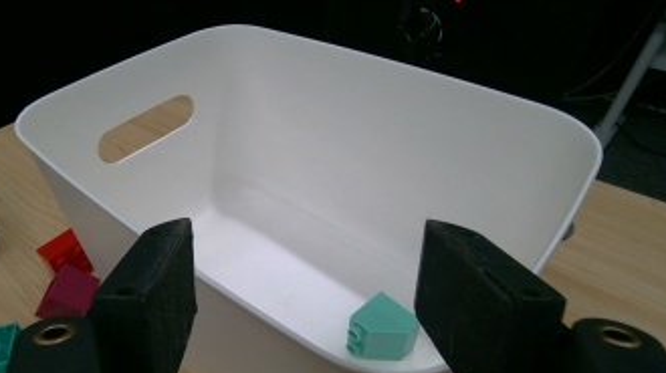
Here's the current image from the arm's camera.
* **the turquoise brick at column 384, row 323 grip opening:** 4.2 centimetres
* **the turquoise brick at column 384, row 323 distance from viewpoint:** 26.3 centimetres
